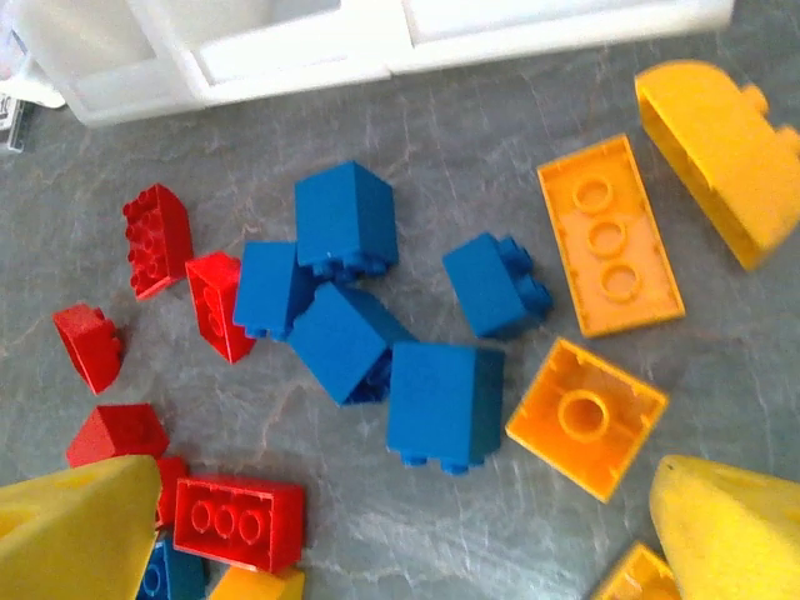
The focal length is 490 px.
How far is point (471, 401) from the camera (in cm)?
16.0
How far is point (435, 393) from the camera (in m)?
0.17
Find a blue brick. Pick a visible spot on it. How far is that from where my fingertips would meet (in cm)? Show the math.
Where the fingertips would meet: at (406, 479), depth ≈ 9.3 cm
Blue brick: at (444, 403), depth ≈ 16.5 cm
Ahead = object depth - fingertip depth = 16.5 - 9.3 = 7.2 cm
Right of the fingertips ≈ 1.3 cm
Down from the fingertips ≈ 0.1 cm
Distance = √(ahead² + right² + down²) = √(7.2² + 1.3² + 0.1²) = 7.3 cm
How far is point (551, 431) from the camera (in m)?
0.14
